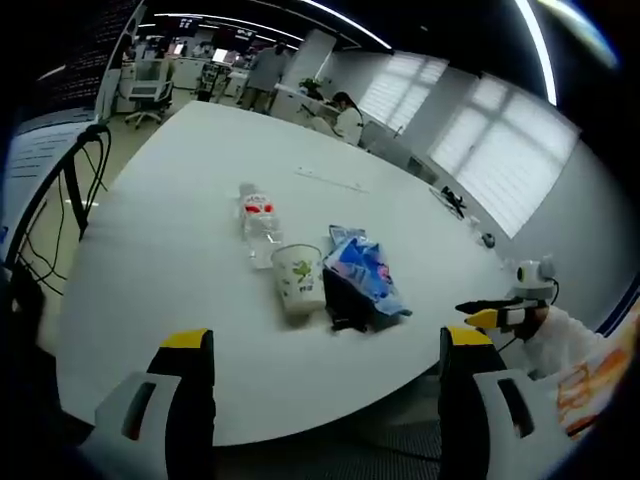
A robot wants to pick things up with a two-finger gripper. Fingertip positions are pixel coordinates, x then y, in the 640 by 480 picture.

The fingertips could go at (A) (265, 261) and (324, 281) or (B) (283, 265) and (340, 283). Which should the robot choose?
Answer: A

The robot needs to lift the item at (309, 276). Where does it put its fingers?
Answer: [[264, 264], [324, 281]]

